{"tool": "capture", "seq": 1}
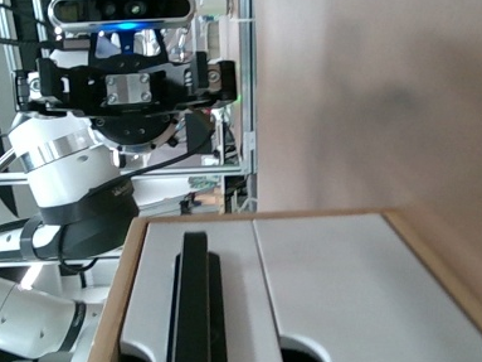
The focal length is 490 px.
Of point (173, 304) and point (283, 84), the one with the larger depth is point (283, 84).
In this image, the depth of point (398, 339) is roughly 23.2 cm.
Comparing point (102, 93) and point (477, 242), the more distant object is point (102, 93).
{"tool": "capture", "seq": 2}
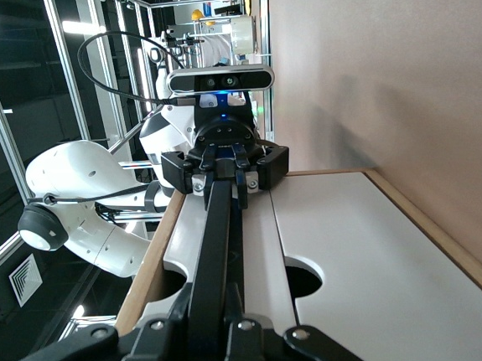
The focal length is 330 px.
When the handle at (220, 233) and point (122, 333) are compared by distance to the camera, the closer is point (122, 333).
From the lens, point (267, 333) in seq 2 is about 12.3 cm away.
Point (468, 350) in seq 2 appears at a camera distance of 13.8 cm.
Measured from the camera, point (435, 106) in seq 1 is 31.5 cm away.
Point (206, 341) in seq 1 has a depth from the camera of 19.4 cm.
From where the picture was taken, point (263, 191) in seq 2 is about 29.4 cm away.
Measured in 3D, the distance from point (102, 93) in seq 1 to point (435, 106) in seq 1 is 24.1 cm.
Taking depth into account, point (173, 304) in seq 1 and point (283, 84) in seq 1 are 70.3 cm apart.
